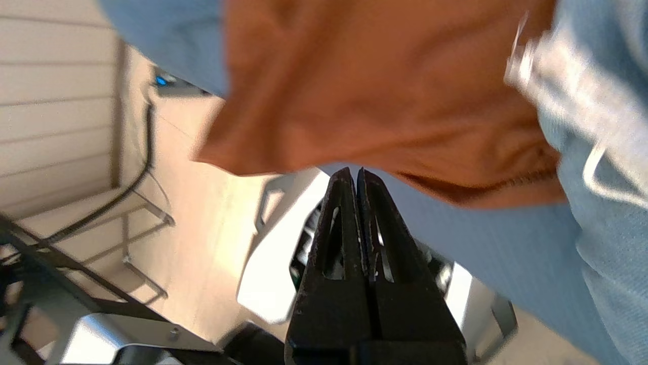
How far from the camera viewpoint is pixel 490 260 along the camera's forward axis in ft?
0.717

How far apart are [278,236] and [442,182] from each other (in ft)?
2.094

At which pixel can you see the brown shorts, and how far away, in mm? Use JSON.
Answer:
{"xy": [384, 91], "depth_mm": 188}

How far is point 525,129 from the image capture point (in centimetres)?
16.2

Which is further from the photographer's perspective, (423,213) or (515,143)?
(423,213)

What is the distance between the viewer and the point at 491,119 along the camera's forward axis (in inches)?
6.38

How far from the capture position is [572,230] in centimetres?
18.4

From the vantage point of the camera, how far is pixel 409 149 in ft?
0.640

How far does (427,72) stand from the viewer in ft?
0.562

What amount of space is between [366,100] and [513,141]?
82 millimetres

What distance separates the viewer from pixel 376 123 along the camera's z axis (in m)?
0.194

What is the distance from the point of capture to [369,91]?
19.2cm

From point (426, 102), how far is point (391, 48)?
0.114 ft

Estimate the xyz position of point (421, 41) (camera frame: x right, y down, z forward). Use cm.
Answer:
(5.0, -7.3, 16.7)

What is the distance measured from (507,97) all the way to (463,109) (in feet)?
0.065

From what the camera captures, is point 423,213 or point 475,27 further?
point 423,213

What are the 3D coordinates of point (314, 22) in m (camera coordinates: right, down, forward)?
(-0.006, -0.091, 0.183)
